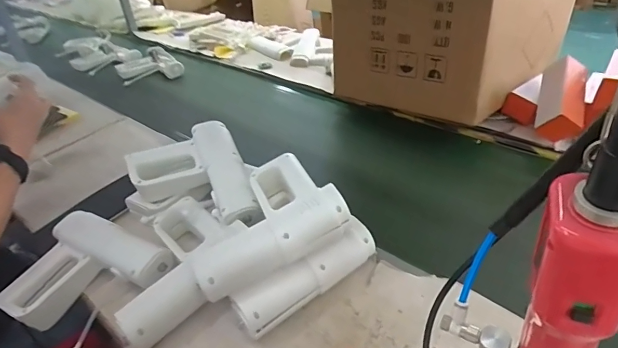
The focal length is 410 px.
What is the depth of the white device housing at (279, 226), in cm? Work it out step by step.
Edges: (194, 272), (339, 192)
True size ≈ 23.2 cm
Size in the image = √((339 − 194)² + (272 − 192)²) = 166 px
Distance = focal length × true size / size in the image = 410 × 23.2 / 166 = 57.3 cm
